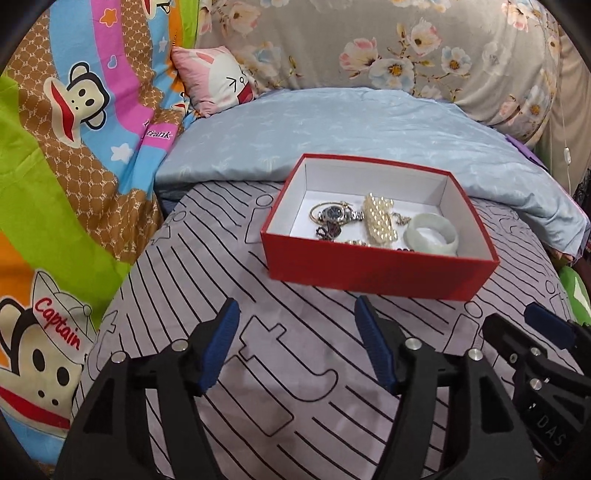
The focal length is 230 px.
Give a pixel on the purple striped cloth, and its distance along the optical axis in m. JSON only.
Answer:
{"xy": [295, 369], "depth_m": 0.168}

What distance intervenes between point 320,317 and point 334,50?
108.2cm

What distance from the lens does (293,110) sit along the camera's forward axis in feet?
2.14

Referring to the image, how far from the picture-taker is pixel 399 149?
38.3cm

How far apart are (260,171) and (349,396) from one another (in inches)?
13.57

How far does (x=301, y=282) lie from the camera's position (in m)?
0.23

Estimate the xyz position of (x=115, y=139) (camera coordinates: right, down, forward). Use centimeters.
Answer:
(-41.3, -23.3, 36.0)

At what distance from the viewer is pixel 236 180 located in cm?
40.0

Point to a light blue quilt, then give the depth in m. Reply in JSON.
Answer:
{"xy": [351, 122], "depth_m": 0.542}

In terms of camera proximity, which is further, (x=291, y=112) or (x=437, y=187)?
(x=291, y=112)

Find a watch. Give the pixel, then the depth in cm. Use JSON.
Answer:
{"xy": [334, 213], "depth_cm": 28.4}

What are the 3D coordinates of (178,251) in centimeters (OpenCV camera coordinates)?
(-15.5, 1.5, 27.4)

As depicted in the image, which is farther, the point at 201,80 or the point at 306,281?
the point at 201,80

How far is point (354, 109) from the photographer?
0.67m

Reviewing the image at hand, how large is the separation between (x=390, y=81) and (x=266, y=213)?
3.286ft

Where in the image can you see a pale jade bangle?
[432,234]

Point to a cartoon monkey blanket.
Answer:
[74, 147]

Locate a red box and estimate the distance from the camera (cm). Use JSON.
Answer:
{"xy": [376, 271], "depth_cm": 19.0}

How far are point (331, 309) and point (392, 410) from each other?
0.11 metres

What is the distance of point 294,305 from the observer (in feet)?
0.70

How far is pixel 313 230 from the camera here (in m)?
0.29

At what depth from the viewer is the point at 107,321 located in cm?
19.2

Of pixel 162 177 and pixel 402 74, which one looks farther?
pixel 402 74
